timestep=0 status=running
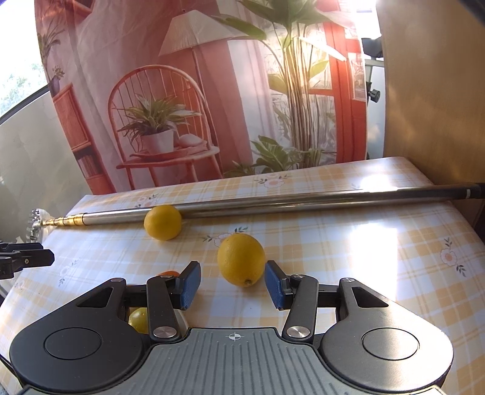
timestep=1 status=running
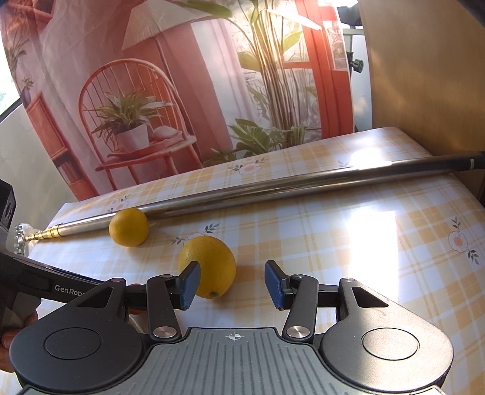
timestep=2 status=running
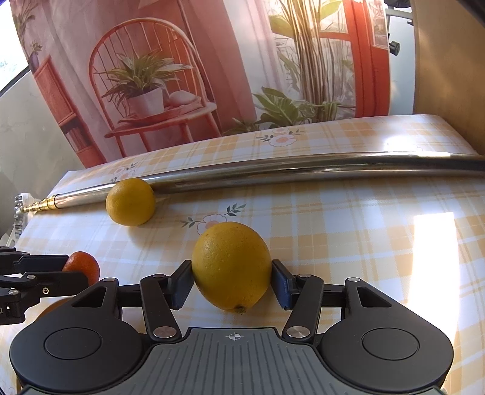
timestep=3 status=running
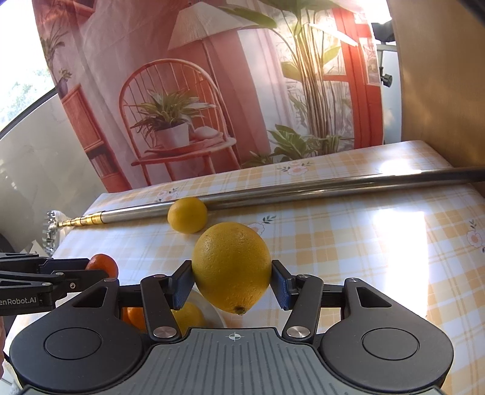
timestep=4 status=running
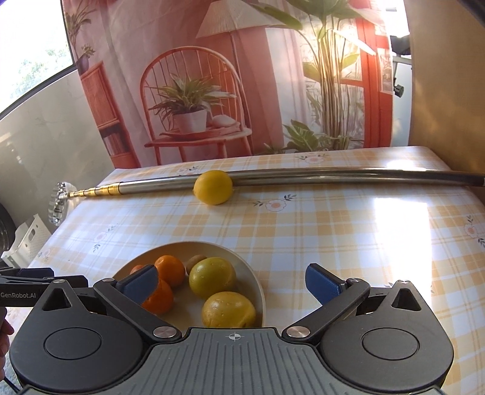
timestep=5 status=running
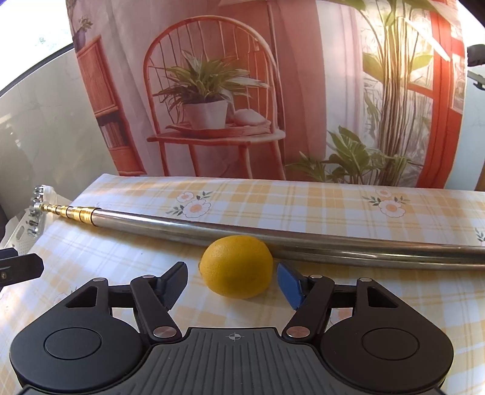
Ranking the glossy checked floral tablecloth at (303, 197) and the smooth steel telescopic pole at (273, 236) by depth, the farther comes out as the glossy checked floral tablecloth.
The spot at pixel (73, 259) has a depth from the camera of 27.3 cm.
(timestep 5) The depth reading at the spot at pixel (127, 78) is 59.4 cm.
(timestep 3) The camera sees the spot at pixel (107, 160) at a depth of 91.2 cm.
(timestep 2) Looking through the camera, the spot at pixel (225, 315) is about 15.9 cm away.
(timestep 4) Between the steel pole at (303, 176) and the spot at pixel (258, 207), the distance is 9.0 cm.
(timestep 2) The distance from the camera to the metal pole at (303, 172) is 21.6 cm.
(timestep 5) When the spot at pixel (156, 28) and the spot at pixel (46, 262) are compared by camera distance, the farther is the spot at pixel (156, 28).
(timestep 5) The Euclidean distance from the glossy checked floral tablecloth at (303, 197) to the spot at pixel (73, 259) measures 34.3 cm.
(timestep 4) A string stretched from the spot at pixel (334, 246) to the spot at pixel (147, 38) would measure 86.3 cm.
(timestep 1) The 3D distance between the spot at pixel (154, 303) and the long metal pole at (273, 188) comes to 23.4 cm.
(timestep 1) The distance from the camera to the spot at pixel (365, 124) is 56.5 cm.
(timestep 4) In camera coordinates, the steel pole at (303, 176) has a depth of 35.6 cm.
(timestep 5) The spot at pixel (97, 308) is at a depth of 6.3 cm.
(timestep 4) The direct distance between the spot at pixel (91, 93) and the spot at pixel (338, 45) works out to 101.6 cm.
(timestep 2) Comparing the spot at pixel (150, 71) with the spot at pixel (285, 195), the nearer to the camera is the spot at pixel (285, 195).
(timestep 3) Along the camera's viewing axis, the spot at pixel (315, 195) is 31.7 cm out.
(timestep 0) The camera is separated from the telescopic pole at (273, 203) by 33.9 cm.
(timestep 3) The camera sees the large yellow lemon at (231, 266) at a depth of 11.5 cm.
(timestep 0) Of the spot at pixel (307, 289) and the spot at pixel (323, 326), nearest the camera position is the spot at pixel (307, 289).
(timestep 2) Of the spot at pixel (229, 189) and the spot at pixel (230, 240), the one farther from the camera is the spot at pixel (229, 189).
